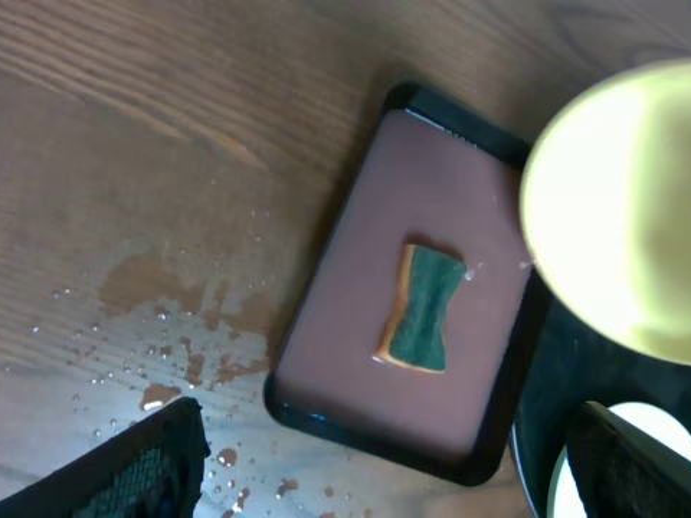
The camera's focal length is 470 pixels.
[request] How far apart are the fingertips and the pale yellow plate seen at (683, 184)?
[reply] roughly 270 mm
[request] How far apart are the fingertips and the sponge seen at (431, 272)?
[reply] roughly 276 mm
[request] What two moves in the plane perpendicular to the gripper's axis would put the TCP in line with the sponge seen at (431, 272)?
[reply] right: 34 mm; down: 99 mm
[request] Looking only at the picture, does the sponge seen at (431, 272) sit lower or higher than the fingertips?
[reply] higher
